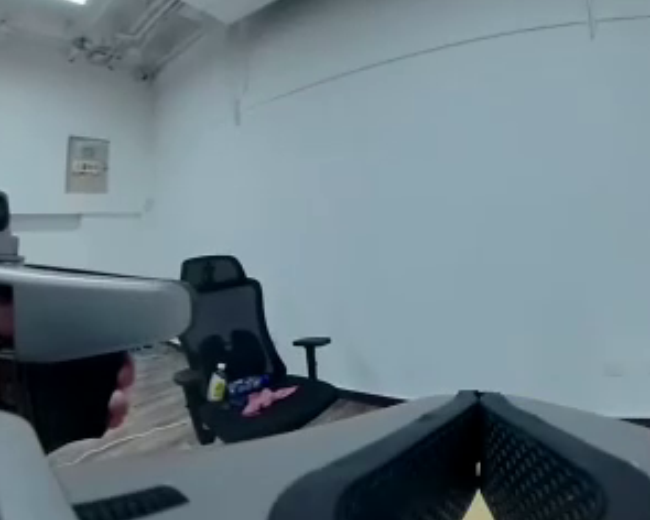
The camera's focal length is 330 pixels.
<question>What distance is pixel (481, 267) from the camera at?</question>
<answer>Along the camera's viewing axis, pixel (481, 267) is 1.56 m out.</answer>
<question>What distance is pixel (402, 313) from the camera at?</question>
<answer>Along the camera's viewing axis, pixel (402, 313) is 1.91 m out.</answer>
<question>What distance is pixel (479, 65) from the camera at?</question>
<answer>Along the camera's viewing axis, pixel (479, 65) is 1.45 m out.</answer>
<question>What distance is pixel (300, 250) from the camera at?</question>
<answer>Along the camera's viewing axis, pixel (300, 250) is 2.38 m out.</answer>
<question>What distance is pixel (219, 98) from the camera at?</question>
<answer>Along the camera's viewing axis, pixel (219, 98) is 2.95 m out.</answer>
